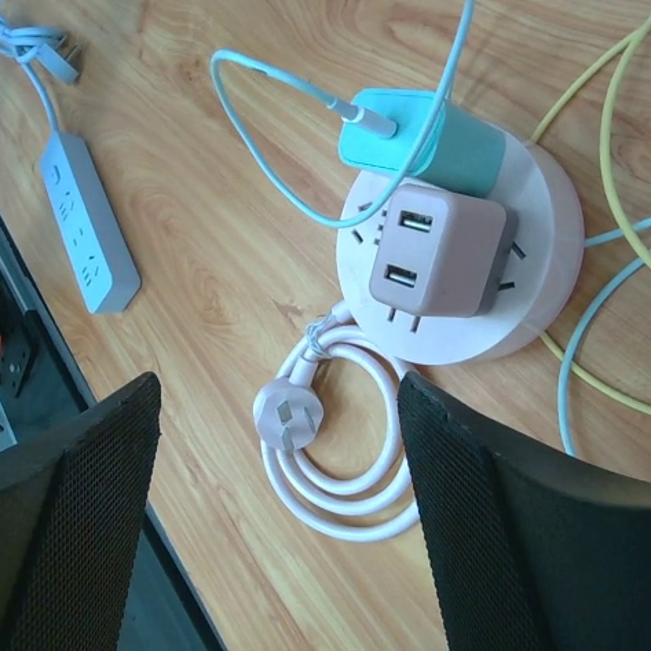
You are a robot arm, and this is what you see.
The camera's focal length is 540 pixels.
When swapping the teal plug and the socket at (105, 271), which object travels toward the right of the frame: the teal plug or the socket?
the socket

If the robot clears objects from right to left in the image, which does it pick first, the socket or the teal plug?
the teal plug

